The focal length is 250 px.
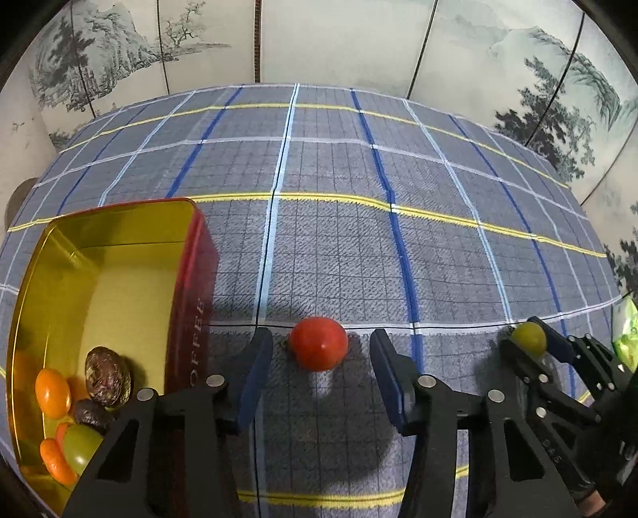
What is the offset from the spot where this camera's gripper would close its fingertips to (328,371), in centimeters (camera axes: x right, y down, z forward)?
(0.6, 2.6, 0.6)

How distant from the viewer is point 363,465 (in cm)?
10.7

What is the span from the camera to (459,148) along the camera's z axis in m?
0.303

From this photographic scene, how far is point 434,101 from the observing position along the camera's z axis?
24.23 inches

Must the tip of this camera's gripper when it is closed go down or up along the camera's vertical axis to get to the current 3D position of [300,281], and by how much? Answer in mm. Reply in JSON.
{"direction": "up", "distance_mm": 26}

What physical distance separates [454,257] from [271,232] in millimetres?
156

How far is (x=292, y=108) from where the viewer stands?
29.9 centimetres

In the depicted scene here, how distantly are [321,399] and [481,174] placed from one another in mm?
344

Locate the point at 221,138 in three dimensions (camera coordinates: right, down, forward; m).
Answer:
(-0.118, -0.157, 0.248)

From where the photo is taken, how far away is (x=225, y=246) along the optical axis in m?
0.174

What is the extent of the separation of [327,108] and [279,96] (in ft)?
0.294

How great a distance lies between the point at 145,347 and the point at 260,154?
0.691 ft

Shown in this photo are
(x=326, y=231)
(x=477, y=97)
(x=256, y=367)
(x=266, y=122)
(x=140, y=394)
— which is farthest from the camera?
(x=477, y=97)

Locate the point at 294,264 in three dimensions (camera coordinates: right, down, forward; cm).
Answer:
(-1.8, -0.3, 17.1)

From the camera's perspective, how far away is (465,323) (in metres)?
0.160

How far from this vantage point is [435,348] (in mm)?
149

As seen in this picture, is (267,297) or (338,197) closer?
(267,297)

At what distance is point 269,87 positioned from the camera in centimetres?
34.9

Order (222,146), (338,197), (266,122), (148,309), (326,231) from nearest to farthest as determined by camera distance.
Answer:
(148,309)
(326,231)
(338,197)
(222,146)
(266,122)

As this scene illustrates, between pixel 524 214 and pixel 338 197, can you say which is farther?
pixel 524 214

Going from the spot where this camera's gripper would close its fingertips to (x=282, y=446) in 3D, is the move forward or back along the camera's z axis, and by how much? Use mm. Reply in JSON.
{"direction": "back", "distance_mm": 20}

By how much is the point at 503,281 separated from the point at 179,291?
25.4 centimetres

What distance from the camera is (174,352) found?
9.1 cm

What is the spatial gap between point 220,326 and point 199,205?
11.1cm

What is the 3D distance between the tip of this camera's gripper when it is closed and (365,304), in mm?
45

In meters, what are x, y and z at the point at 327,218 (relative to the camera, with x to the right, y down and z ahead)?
(0.006, -0.041, 0.195)

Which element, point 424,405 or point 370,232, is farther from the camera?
point 370,232
